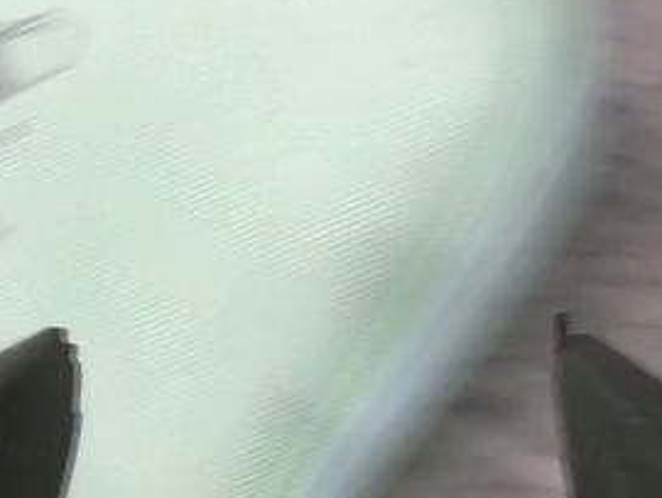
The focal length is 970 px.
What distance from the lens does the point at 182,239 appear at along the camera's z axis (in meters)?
0.219

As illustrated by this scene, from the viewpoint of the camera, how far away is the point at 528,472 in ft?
0.974

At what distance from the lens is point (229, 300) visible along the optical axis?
0.215m

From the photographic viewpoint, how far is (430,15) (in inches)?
8.19

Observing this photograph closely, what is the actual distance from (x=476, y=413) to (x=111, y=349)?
12.8 centimetres

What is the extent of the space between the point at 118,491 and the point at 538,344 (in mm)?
138

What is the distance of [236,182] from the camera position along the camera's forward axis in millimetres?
216

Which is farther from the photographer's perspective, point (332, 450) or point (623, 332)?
point (623, 332)

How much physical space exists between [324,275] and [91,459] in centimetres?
7.0

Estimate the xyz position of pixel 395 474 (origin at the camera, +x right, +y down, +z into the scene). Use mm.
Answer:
(21, 72, 309)

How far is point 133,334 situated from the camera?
0.221 meters

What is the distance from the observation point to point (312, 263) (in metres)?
0.210

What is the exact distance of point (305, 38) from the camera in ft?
0.704

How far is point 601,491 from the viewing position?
4.80 inches

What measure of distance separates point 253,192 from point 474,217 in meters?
0.049

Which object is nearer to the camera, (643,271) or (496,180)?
(496,180)

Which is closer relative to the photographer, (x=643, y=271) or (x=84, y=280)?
(x=84, y=280)

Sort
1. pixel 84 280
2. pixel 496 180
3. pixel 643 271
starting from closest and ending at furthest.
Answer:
pixel 496 180 < pixel 84 280 < pixel 643 271

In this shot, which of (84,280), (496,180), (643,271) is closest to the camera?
(496,180)

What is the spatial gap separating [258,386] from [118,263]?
44mm

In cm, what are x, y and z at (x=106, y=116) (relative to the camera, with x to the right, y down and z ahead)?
(-5.2, -3.1, 22.6)

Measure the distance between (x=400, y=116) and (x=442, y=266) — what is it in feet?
0.110

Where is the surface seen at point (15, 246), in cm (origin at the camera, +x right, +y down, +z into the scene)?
(-7.5, -0.1, 23.1)
